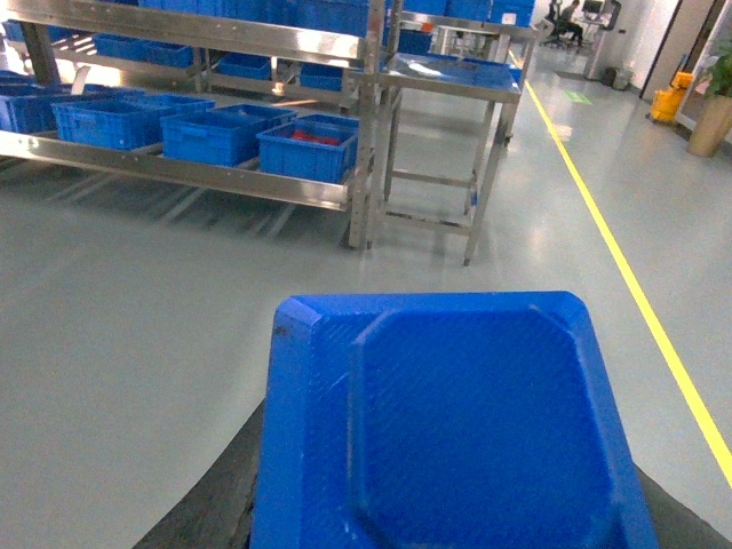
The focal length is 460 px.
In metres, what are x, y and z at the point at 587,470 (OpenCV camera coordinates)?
(0.027, 0.024, 0.060)

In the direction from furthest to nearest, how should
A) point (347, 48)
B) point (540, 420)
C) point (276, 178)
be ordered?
1. point (276, 178)
2. point (347, 48)
3. point (540, 420)

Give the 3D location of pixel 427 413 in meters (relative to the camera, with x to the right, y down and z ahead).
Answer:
(0.007, 0.017, 0.063)

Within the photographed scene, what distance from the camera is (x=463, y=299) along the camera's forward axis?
6.7cm

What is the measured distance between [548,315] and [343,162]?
6.284 ft

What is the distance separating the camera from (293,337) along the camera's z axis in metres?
0.066

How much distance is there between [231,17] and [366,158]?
71.3cm

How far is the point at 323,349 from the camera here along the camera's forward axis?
2.54 inches

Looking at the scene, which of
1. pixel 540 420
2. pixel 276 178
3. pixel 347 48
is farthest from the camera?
pixel 276 178

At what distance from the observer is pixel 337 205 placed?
1.912m

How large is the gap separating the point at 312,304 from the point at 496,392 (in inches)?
1.16

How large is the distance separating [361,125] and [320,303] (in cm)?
188.4

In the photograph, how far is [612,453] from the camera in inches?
2.41

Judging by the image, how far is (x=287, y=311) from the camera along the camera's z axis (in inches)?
2.67

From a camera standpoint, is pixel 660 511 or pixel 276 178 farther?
pixel 276 178

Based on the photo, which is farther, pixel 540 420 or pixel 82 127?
pixel 82 127

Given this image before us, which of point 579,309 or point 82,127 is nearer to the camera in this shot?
point 579,309

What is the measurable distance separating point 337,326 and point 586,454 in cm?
3.7

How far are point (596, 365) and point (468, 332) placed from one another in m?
0.019

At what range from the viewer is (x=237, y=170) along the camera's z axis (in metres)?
1.896

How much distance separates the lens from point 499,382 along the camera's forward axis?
0.064 metres

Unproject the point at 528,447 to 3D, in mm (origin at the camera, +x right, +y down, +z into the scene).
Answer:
(20, 22, 62)

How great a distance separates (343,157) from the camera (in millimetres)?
1877
